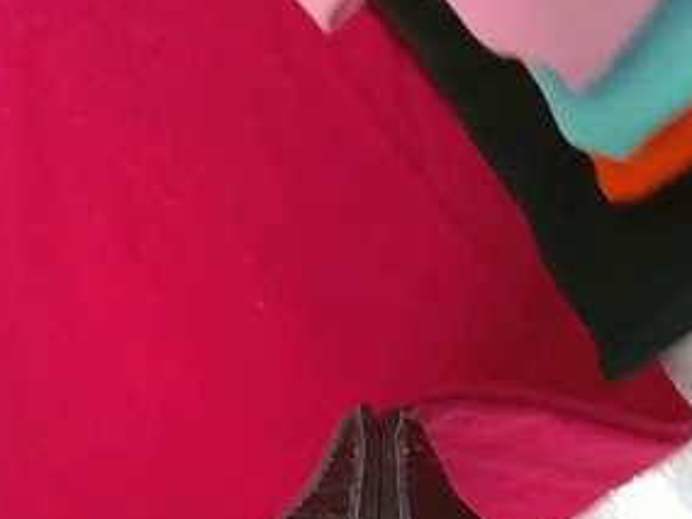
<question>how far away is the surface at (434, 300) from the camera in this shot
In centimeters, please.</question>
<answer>24.0 centimeters.</answer>
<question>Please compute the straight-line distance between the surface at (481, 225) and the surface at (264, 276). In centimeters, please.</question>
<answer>6.5 centimeters.</answer>
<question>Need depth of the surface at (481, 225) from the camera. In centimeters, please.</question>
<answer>23.0 centimeters.</answer>
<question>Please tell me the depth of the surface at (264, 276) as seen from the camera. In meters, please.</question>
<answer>0.263 meters.</answer>
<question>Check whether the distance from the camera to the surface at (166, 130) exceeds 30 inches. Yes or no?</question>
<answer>No.</answer>
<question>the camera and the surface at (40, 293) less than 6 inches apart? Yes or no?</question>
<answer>No.</answer>
